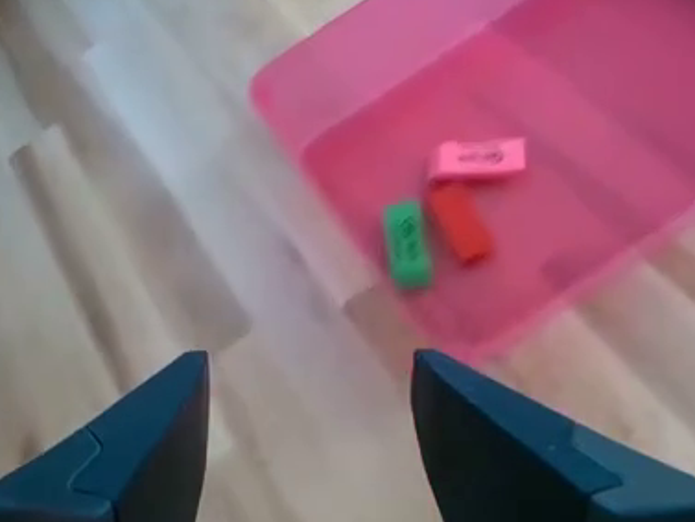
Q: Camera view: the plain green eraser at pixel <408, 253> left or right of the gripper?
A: right
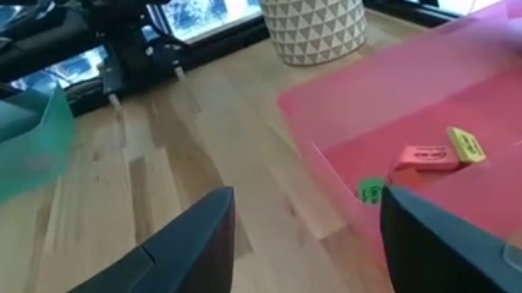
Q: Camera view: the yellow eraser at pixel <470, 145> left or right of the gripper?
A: right
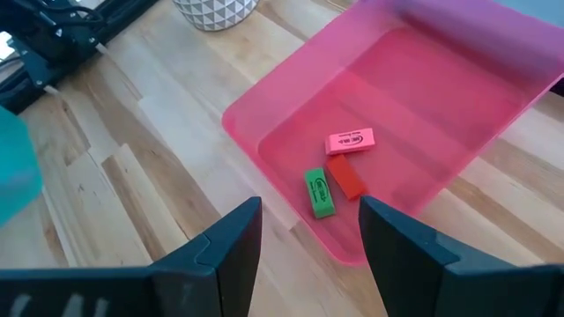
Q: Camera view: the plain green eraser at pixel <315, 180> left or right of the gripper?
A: right
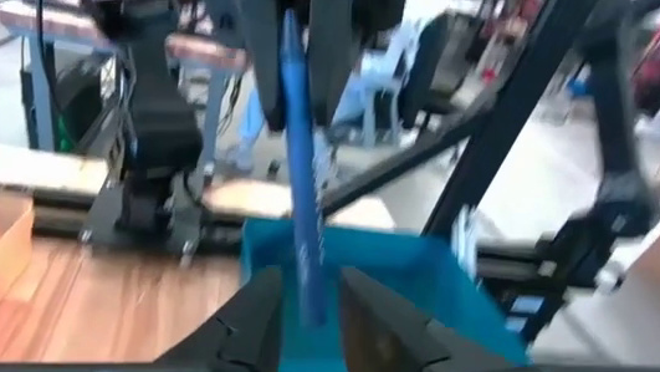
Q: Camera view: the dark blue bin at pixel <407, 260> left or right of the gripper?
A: right
